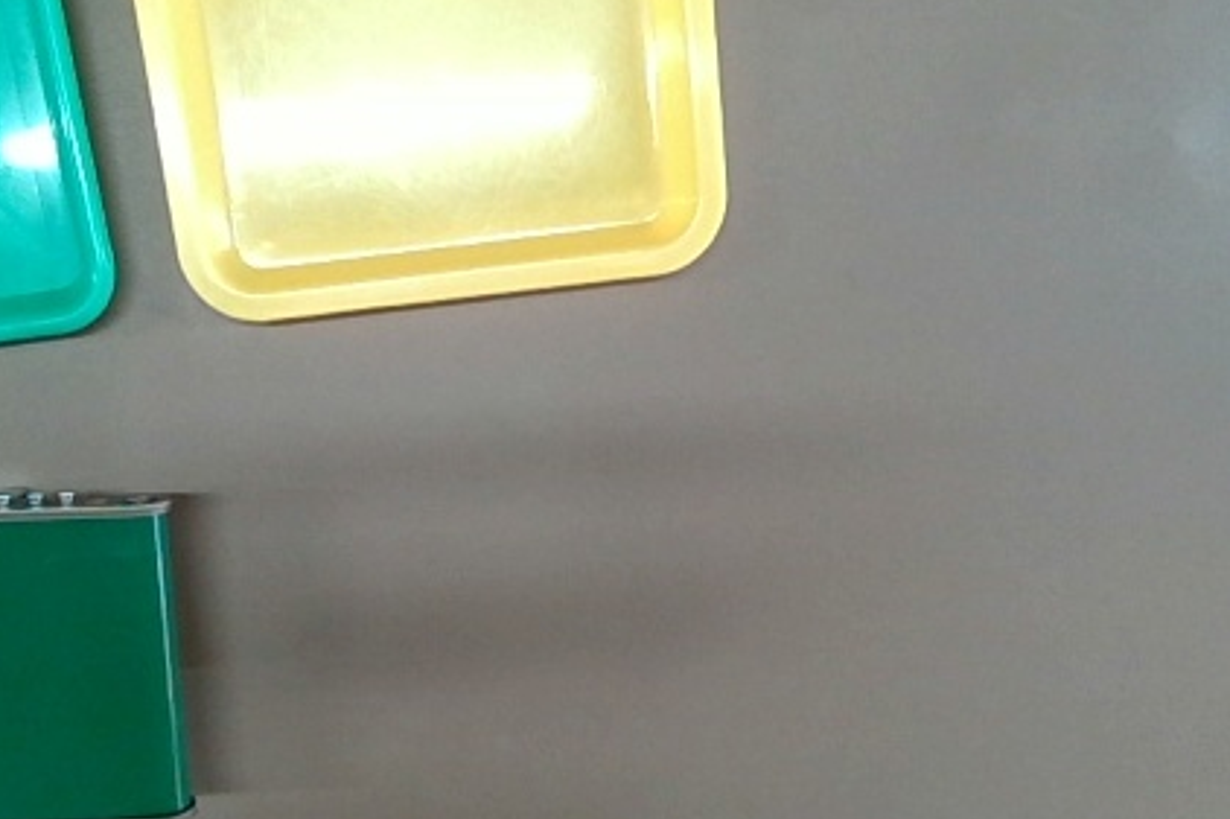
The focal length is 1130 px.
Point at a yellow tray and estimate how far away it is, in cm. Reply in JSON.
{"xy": [418, 45], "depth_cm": 54.2}
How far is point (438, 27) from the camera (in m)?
0.541
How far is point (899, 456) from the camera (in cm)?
60.3
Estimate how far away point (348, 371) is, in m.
0.574
